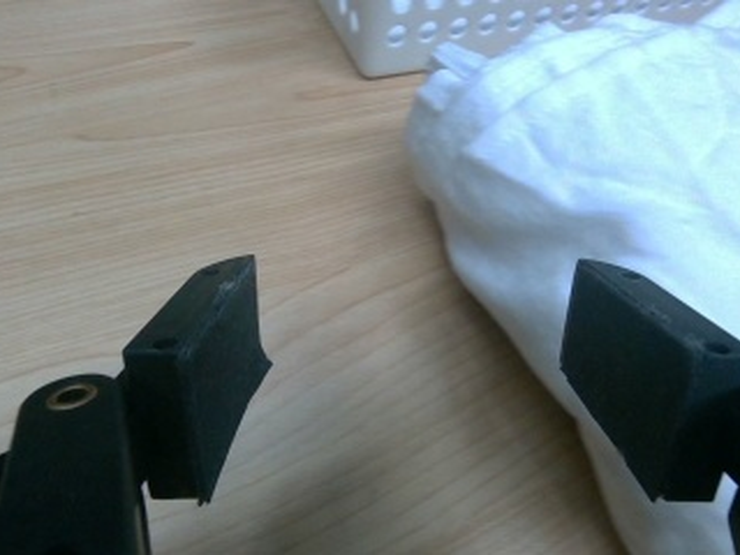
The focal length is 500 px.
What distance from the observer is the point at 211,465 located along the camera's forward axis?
0.075m

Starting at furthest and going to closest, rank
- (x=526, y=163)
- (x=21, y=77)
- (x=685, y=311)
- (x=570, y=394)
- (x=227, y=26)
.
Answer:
(x=227, y=26)
(x=21, y=77)
(x=526, y=163)
(x=570, y=394)
(x=685, y=311)

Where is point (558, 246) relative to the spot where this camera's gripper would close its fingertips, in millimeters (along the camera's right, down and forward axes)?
(37, -15, 10)

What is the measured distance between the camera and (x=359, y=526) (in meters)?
0.130

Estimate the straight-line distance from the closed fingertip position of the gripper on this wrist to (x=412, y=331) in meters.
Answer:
0.050

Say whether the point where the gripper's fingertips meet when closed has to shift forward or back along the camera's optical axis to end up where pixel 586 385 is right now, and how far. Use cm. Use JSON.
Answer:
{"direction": "back", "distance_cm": 2.1}

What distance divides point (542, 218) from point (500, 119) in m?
0.031

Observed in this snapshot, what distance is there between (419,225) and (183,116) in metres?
0.109

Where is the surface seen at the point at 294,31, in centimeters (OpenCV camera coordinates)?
(-3.7, -12.2, 24.8)

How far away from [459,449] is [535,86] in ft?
0.335

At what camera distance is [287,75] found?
22.9 cm

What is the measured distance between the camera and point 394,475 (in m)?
0.138

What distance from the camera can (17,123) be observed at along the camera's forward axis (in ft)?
0.648

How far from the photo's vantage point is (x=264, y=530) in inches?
5.03

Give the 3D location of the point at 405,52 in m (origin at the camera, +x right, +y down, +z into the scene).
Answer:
(0.016, -0.100, 0.223)

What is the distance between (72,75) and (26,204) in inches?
2.93

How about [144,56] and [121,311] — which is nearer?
[121,311]

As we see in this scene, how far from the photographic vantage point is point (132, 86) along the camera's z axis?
0.216 metres

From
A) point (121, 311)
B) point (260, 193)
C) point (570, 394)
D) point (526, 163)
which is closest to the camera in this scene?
point (570, 394)

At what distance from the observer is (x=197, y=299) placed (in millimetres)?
82

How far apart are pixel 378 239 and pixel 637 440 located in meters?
0.117

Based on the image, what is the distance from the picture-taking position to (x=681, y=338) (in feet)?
0.231

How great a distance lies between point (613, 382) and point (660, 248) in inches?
1.74

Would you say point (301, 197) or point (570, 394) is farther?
point (301, 197)

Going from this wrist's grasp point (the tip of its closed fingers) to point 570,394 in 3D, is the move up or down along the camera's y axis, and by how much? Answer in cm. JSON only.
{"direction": "down", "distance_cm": 1.9}

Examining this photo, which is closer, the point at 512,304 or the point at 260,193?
the point at 512,304

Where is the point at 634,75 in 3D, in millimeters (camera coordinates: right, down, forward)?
(74, -56, 139)
